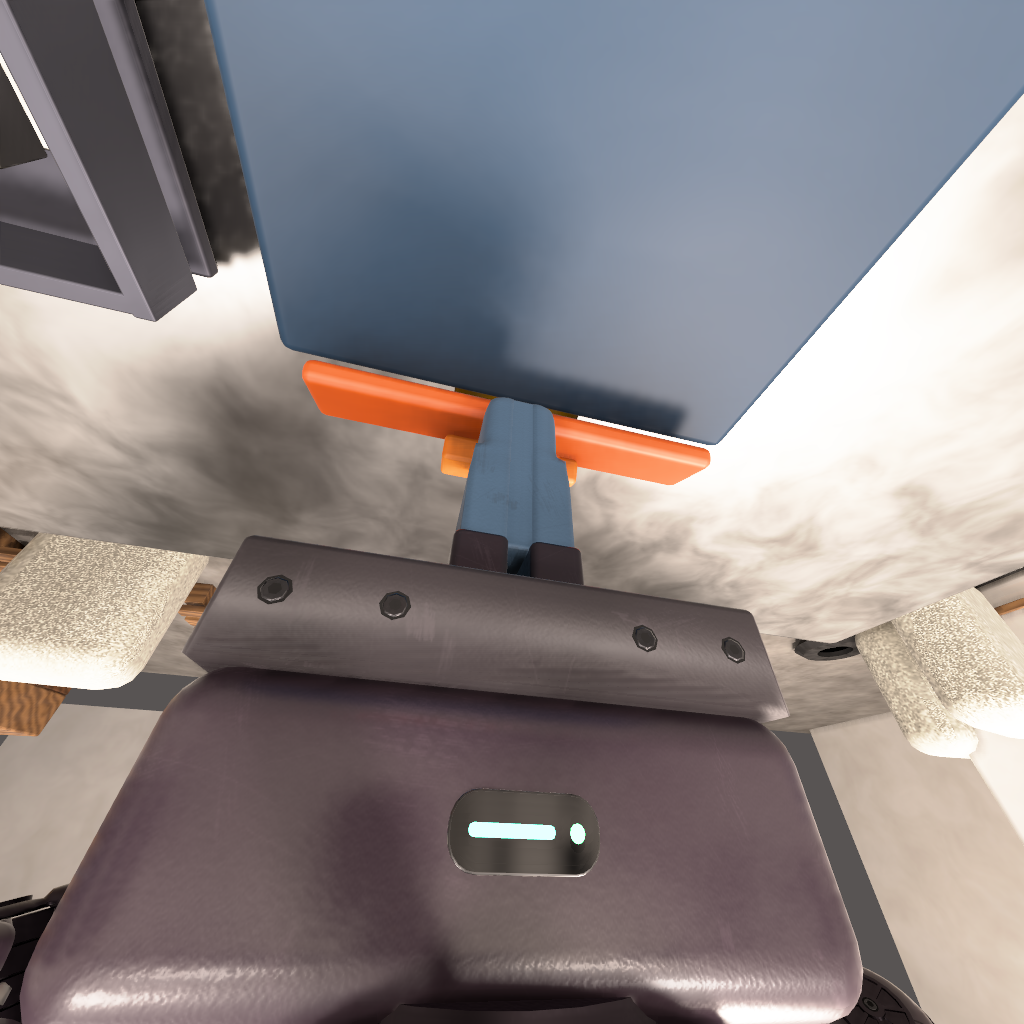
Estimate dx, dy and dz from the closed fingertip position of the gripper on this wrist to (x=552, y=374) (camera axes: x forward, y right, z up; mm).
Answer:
(6, 15, 26)

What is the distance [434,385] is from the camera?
0.742ft

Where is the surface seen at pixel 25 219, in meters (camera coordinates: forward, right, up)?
(0.158, -0.198, 0.119)

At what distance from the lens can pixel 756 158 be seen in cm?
9.1

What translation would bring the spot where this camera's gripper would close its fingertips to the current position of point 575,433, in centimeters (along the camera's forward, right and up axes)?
(0.1, 2.2, 0.5)

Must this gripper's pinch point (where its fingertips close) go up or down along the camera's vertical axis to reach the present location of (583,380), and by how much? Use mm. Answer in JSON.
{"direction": "up", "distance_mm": 25}

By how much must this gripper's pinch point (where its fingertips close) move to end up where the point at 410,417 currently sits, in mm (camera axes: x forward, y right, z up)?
(1, -33, 10)

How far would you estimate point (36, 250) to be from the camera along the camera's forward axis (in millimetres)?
144

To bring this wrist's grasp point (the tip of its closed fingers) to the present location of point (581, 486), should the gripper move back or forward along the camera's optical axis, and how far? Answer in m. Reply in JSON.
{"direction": "forward", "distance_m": 0.159}

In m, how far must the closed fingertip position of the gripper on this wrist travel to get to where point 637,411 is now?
0.054

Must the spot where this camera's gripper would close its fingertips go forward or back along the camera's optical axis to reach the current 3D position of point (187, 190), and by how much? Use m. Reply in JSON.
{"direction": "forward", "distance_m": 0.022}

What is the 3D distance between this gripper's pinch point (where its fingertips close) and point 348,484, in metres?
0.206

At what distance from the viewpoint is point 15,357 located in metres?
0.220

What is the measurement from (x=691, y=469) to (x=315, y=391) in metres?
0.131

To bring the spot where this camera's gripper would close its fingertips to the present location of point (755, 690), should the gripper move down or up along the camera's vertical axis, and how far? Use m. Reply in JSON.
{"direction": "down", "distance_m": 0.053}

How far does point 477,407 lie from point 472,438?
1.7 centimetres

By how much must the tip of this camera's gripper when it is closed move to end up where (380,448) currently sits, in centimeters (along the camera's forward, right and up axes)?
(13.6, -8.9, 2.2)

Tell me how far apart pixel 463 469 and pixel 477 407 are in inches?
1.05

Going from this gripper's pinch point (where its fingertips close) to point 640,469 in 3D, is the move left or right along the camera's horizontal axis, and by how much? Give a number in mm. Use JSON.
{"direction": "right", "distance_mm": 50}

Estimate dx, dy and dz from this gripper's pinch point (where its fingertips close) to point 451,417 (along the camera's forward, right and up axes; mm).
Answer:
(-3, -19, 9)
